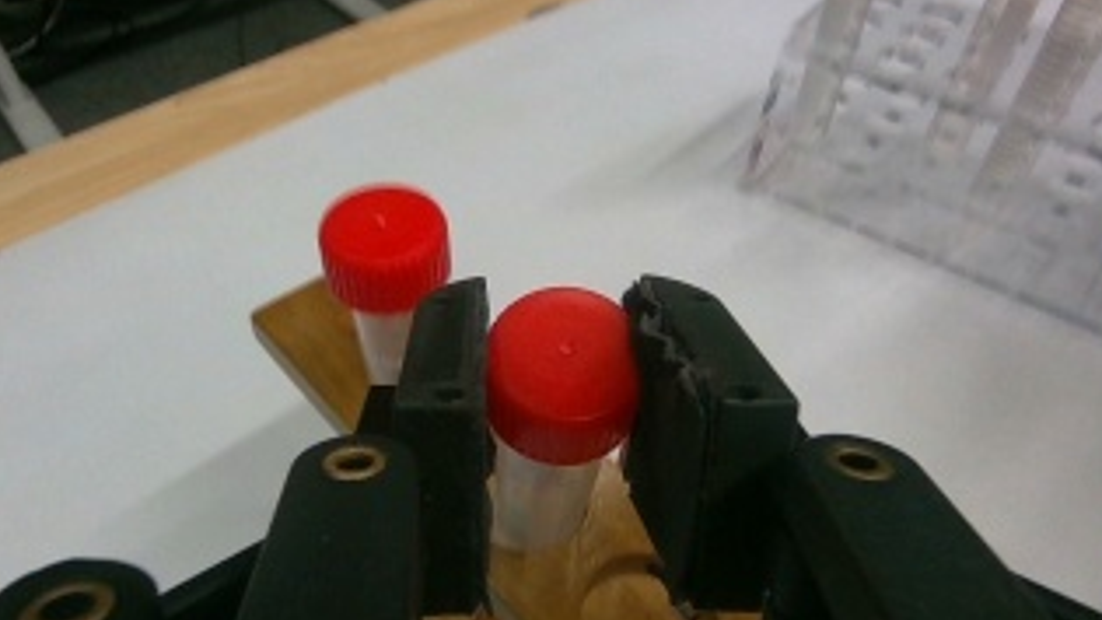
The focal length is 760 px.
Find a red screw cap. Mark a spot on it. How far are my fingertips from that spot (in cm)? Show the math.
Where the fingertips would meet: pixel (554, 370), depth ≈ 11.4 cm
Red screw cap: pixel (564, 376), depth ≈ 8.7 cm
Forward = object depth - fingertip depth = 8.7 - 11.4 = -2.7 cm
Right of the fingertips ≈ -0.1 cm
Down from the fingertips ≈ -0.1 cm
Distance = √(forward² + right² + down²) = √((-2.7)² + (-0.1)² + (-0.1)²) = 2.7 cm
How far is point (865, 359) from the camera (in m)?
0.273
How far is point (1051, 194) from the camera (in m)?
0.264
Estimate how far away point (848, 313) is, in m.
0.289
